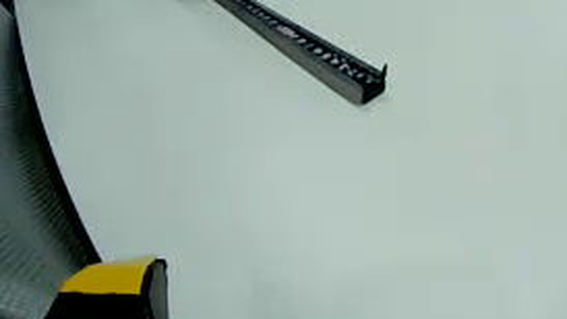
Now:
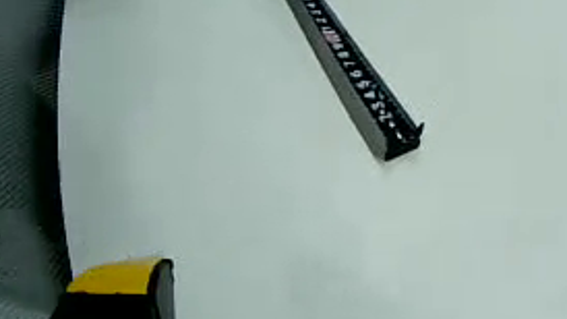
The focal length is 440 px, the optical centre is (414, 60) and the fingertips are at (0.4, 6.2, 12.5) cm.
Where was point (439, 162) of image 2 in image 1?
[405, 101]
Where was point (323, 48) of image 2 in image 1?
[283, 41]
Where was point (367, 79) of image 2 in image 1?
[327, 52]
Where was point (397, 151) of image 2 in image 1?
[371, 95]
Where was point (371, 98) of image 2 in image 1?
[336, 63]
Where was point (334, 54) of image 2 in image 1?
[294, 43]
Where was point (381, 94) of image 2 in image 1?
[343, 58]
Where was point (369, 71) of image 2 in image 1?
[327, 46]
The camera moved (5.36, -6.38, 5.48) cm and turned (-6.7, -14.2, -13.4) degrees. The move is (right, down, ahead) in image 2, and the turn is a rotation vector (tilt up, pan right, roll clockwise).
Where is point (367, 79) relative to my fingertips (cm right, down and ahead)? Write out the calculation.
Same point in image 1: (327, 52)
Lens distortion: small
With the camera's turn undone = (327, 52) rotated by (6.7, 14.2, 13.4) degrees = (446, -6)
Shift in y = -6 − 79 = -85 px
Pixels from centre = -6 − 60 = -66 px
Depth = (focal length × move down − pixels from centre × move ahead) / shift = (440 × (-6.38) − (-66) × 5.48) / (-85) = (-2807.2 − (-361.68)) / (-85) = -2445.52 / (-85) = 28.8 cm
Right of the camera = (x − centre x) × depth / focal length = (367 − 414) × 28.8 / 440 = -3.1 cm
Down from the camera = (y − centre y) × depth / focal length = (79 − 60) × 28.8 / 440 = 1.2 cm
Offset = (right, down, depth) − fingertips = (-3.1, 1.2, 28.8) − (0.4, 6.2, 12.5) = (-3.5, -5.0, 16.3) cm
Is that point where the fingertips would close? no
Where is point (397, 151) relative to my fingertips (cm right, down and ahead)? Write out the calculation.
Same point in image 1: (371, 95)
Lens distortion: small
With the camera's turn undone = (371, 95) rotated by (6.7, 14.2, 13.4) degrees = (479, 46)
Shift in y = 46 − 151 = -105 px
Pixels from centre = 46 − 60 = -14 px
Depth = (focal length × move down − pixels from centre × move ahead) / shift = (440 × (-6.38) − (-14) × 5.48) / (-105) = (-2807.2 − (-76.72)) / (-105) = -2730.48 / (-105) = 26.0 cm
Right of the camera = (x − centre x) × depth / focal length = (397 − 414) × 26.0 / 440 = -1.0 cm
Down from the camera = (y − centre y) × depth / focal length = (151 − 60) × 26.0 / 440 = 5.4 cm
Offset = (right, down, depth) − fingertips = (-1.0, 5.4, 26.0) − (0.4, 6.2, 12.5) = (-1.4, -0.8, 13.5) cm
Is that point where the fingertips would close? no
